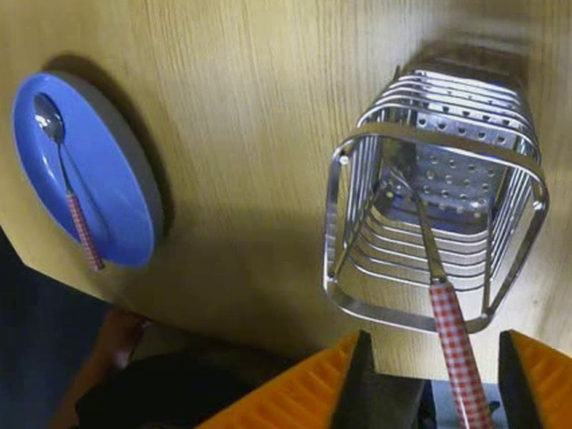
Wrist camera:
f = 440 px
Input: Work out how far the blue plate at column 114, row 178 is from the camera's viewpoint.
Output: Around 38.0 centimetres.
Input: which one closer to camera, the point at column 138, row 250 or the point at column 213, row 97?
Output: The point at column 213, row 97.
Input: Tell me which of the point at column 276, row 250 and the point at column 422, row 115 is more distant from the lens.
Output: The point at column 276, row 250.
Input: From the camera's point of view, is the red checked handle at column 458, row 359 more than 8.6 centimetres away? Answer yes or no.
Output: Yes.
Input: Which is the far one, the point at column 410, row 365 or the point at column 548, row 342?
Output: The point at column 410, row 365.
